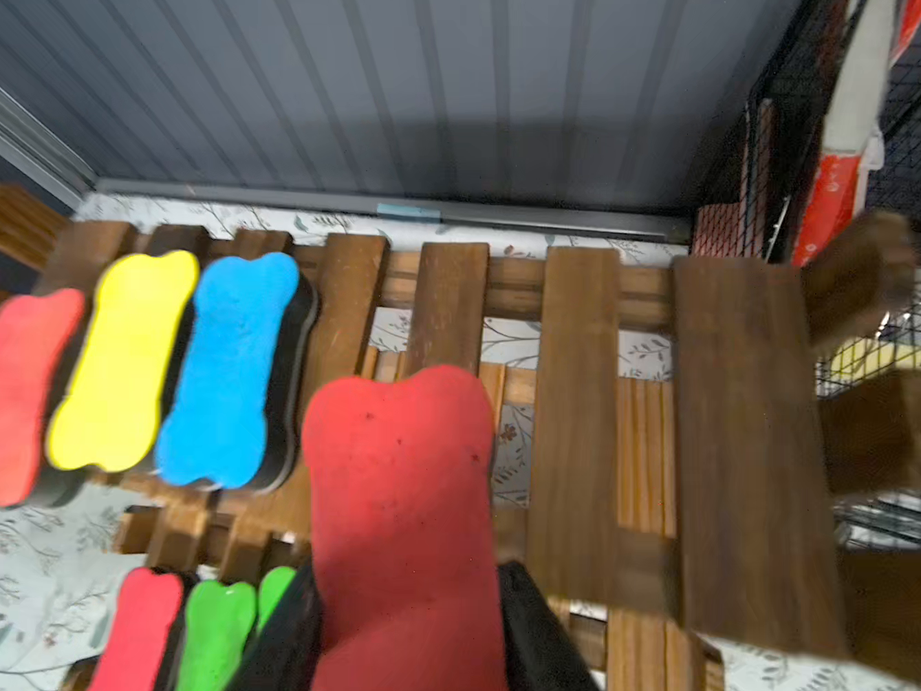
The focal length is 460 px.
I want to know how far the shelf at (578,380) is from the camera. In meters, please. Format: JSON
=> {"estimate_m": 0.141}
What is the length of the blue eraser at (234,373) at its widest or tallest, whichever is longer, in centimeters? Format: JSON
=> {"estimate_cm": 6.7}
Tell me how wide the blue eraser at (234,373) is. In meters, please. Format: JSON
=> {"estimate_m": 0.036}
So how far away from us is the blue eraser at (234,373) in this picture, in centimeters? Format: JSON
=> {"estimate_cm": 14.0}
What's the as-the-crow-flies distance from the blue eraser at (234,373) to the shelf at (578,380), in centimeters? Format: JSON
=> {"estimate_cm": 10.4}
